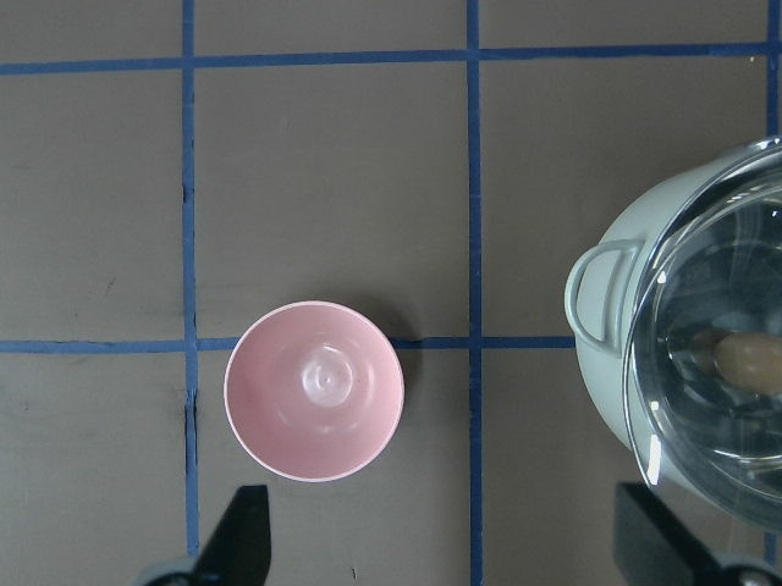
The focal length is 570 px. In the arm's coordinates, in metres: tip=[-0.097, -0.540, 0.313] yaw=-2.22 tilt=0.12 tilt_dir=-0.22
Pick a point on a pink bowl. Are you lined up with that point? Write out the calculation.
Pink bowl: at (313, 372)
Where the gripper would land: (428, 364)
Error right in the image ~ -0.095 m
Error up in the image ~ -0.006 m
Image right, in the arm's axes = (cos(yaw), sin(yaw)) = (cos(-2.22), sin(-2.22)) = (-0.605, -0.797)
Image up, in the arm's axes = (-sin(yaw), cos(yaw)) = (0.797, -0.605)
Move = error right * image right + error up * image up = -0.095 * (-0.605, -0.797) + (-0.006) * (0.797, -0.605) = (0.053, 0.079) m
Goal = tip + move = (-0.097, -0.540) + (0.053, 0.079) = (-0.044, -0.461) m
Distance to move = sqrt(0.053**2 + 0.079**2) = 0.095 m
Lined up (within 0.02 m)? 0.095 >= 0.02, so no
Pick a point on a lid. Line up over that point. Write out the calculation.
Lid: at (704, 348)
Where the gripper would land: (428, 364)
Error right in the image ~ 0.203 m
Error up in the image ~ 0.017 m
Image right, in the arm's axes = (cos(yaw), sin(yaw)) = (cos(-2.22), sin(-2.22)) = (-0.605, -0.797)
Image up, in the arm's axes = (-sin(yaw), cos(yaw)) = (0.797, -0.605)
Move = error right * image right + error up * image up = 0.203 * (-0.605, -0.797) + 0.017 * (0.797, -0.605) = (-0.109, -0.172) m
Goal = tip + move = (-0.097, -0.540) + (-0.109, -0.172) = (-0.206, -0.712) m
Distance to move = sqrt((-0.109)**2 + (-0.172)**2) = 0.204 m
Lined up before the move (within 0.02 m)? 0.204 >= 0.02, so no
